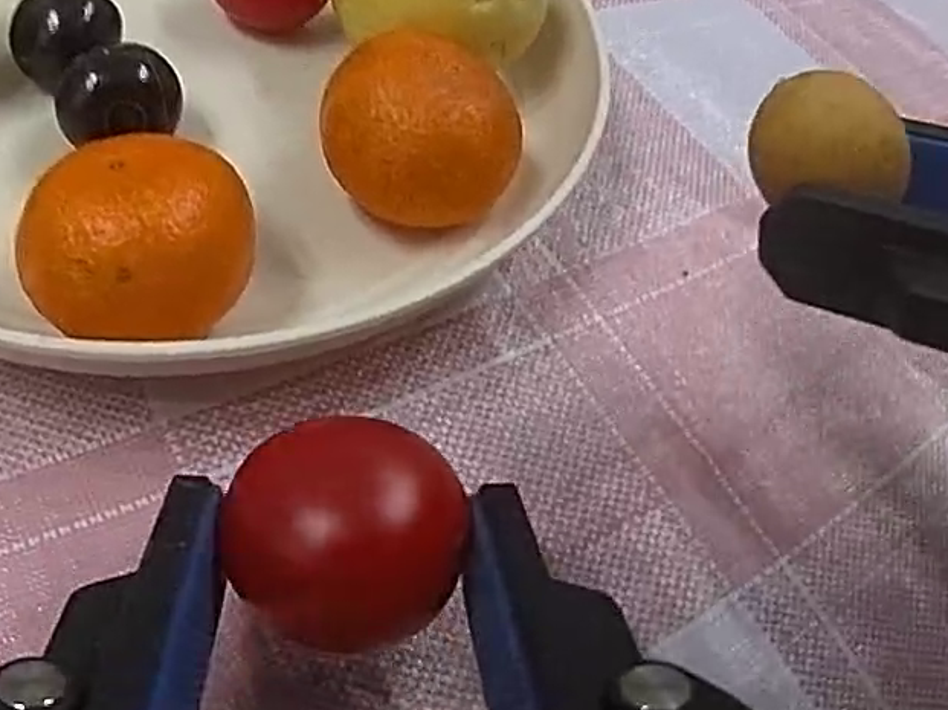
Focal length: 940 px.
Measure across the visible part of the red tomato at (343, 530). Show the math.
Physical size ≈ 3.1 cm
Opposite edges: (343, 416), (343, 654)
Size in pixels = 654 - 416 = 238 px
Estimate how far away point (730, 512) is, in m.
0.156
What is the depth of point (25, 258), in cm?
14.3
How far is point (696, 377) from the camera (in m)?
0.175
